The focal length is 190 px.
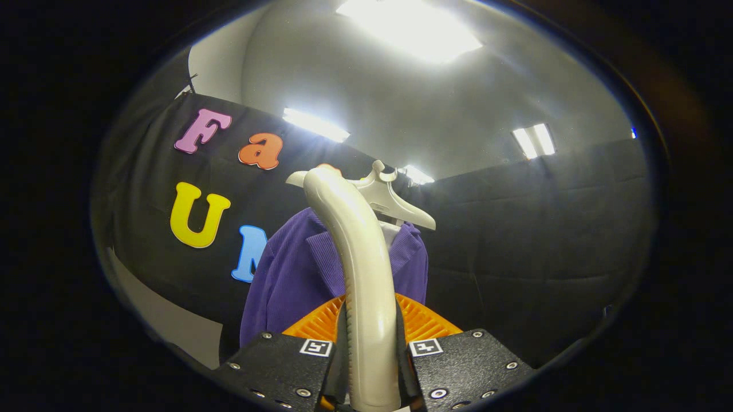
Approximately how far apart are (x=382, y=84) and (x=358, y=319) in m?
2.201

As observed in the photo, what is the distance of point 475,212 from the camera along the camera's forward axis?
73.5 centimetres

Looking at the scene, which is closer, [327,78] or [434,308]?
[434,308]

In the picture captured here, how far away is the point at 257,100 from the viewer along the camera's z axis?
1734mm

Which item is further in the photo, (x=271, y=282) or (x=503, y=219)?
(x=503, y=219)

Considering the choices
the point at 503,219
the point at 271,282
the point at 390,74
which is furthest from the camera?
the point at 390,74

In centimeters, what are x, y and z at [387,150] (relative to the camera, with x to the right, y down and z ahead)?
(24.8, -112.7, 278.6)

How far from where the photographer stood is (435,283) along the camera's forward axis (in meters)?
0.756

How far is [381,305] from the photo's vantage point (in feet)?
0.315

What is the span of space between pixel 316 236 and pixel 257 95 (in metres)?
2.704

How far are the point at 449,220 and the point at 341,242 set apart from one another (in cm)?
81.9

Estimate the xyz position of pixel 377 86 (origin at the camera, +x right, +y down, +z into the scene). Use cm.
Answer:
(5.4, -156.9, 158.2)

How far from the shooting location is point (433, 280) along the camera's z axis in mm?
773

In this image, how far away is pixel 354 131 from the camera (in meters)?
2.426

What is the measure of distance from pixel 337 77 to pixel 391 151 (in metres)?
1.600

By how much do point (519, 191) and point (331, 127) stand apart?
246.4cm

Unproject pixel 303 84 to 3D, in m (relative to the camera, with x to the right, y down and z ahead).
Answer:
(-0.787, -1.707, 1.553)

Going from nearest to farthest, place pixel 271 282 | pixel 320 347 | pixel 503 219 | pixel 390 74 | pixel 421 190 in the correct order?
pixel 320 347, pixel 271 282, pixel 503 219, pixel 421 190, pixel 390 74

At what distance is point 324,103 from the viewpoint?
6.218ft

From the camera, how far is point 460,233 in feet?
2.500

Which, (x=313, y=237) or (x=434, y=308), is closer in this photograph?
(x=313, y=237)

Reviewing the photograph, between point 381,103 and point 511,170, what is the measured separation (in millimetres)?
1819

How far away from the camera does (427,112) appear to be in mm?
1868
